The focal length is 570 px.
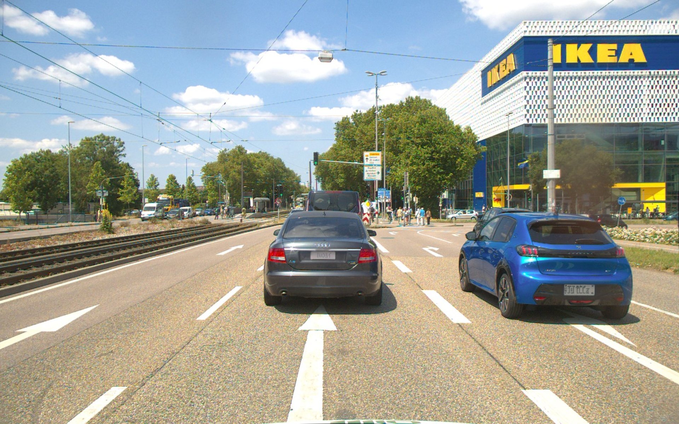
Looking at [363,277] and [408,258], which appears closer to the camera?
[363,277]

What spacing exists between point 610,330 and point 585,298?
23.8 inches

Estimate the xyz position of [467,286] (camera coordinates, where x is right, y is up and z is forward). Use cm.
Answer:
(241, -145, 1122)

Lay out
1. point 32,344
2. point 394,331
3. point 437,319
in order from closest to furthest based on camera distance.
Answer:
point 32,344 → point 394,331 → point 437,319

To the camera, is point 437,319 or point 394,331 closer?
point 394,331

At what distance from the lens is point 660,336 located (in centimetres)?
695

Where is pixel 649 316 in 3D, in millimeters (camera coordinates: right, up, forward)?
(3948, -1331, 7407)

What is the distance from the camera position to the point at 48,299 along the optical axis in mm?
9508

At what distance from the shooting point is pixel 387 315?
8.19 meters

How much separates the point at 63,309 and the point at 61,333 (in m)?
1.93

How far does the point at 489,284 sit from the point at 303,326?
3442 mm

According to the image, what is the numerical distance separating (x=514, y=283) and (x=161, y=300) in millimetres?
5550

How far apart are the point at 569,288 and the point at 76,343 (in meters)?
5.76

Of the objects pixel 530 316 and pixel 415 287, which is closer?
pixel 530 316

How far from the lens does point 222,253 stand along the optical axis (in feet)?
61.3

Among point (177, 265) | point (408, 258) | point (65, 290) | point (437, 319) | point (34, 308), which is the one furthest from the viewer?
point (408, 258)

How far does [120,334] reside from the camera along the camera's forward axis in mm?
6765

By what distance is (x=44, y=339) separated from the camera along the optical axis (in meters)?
6.57

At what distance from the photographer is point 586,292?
703 cm

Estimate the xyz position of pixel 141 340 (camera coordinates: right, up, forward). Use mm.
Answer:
(-2327, -1443, 6547)

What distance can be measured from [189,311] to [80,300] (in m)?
2.25

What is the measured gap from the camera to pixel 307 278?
26.2ft

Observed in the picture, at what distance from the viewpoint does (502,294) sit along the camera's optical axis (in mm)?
8417
